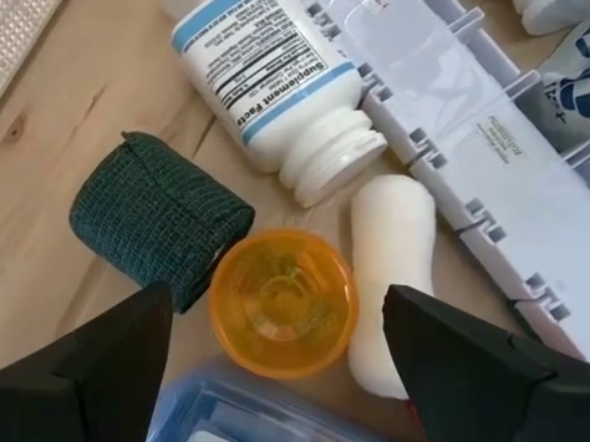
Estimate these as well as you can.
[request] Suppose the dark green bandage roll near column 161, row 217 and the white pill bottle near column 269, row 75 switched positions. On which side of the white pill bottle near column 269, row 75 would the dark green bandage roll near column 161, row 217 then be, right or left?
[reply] Right
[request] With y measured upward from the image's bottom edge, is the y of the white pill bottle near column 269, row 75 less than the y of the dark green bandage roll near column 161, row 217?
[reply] No
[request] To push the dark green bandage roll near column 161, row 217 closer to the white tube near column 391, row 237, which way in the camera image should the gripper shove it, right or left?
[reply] Right
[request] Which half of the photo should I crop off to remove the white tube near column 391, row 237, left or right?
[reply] Right
